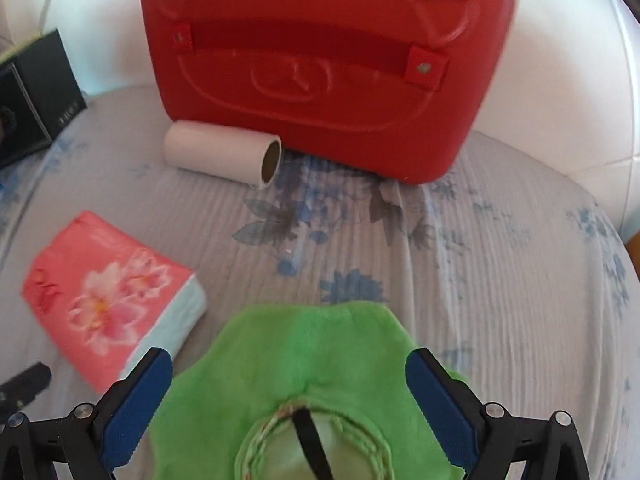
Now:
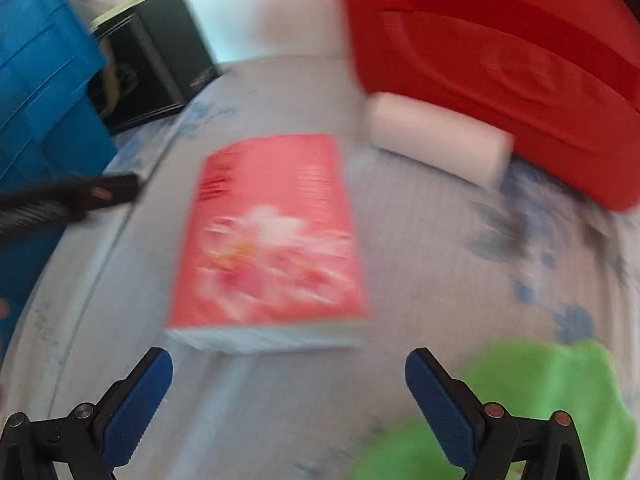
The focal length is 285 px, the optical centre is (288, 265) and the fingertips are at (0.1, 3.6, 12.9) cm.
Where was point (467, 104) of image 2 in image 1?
[241, 118]
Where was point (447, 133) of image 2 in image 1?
[218, 147]
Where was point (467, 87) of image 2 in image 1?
[238, 103]
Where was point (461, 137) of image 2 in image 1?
[228, 148]
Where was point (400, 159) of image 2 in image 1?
[190, 174]
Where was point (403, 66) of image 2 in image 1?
[192, 96]
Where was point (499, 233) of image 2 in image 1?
[265, 221]
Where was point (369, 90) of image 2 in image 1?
[173, 119]
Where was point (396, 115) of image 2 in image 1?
[182, 139]
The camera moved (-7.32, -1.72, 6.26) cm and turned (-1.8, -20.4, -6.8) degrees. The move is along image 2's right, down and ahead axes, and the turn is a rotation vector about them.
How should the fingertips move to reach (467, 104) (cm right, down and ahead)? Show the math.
Match in image 1: (241, 118)
Lens distortion: too large to triangulate
Depth ≈ 14.6 cm
Right of the camera ≈ 12.6 cm
Down from the camera ≈ -11.3 cm
From the fingertips = (right, down, depth) - fingertips = (12.6, -11.3, 14.6) - (0.1, 3.6, 12.9) = (12.5, -14.9, 1.7) cm
Between the fingers? no
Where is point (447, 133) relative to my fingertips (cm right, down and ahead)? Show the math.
Match in image 1: (218, 147)
Lens distortion: too large to triangulate
Depth ≈ 15.2 cm
Right of the camera ≈ 10.6 cm
Down from the camera ≈ -8.8 cm
From the fingertips = (right, down, depth) - fingertips = (10.6, -8.8, 15.2) - (0.1, 3.6, 12.9) = (10.5, -12.4, 2.3) cm
Between the fingers? no
